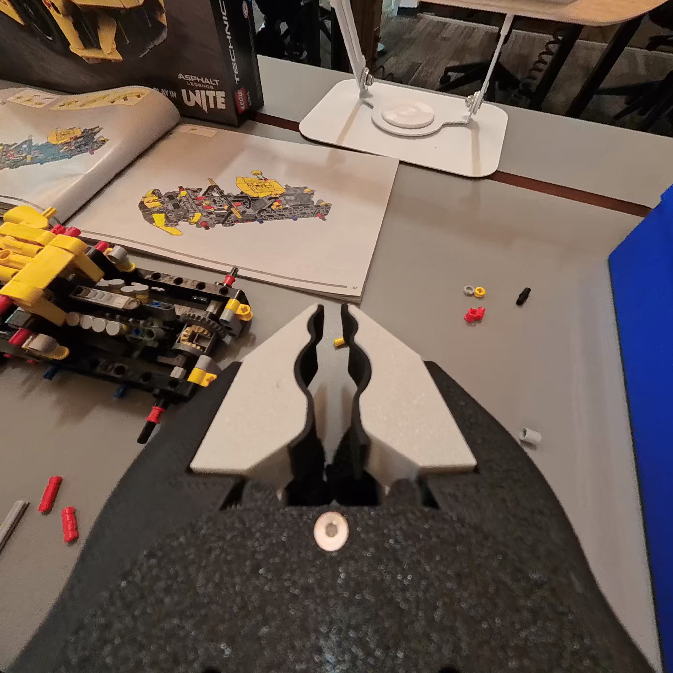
1. What distance separates pixel (x=175, y=33) from the camera?
Options: 15.6 centimeters | 27.2 centimeters
27.2 centimeters
2. Which is the closer of the two, pixel (x=194, y=448) or pixel (x=59, y=446)?
Options: pixel (x=59, y=446) | pixel (x=194, y=448)
pixel (x=194, y=448)
3. What distance separates pixel (x=40, y=517) from the camera?
Options: 58.3 centimeters | 14.2 centimeters | 28.8 centimeters | 7.0 centimeters
14.2 centimeters
4. Length of the straight line joining pixel (x=59, y=446) and pixel (x=121, y=313)?
Options: 5.7 centimeters | 8.3 centimeters
8.3 centimeters
5. Pixel (x=666, y=116) vs pixel (x=121, y=313): is the first one nearer the camera?
Options: Yes | No
No
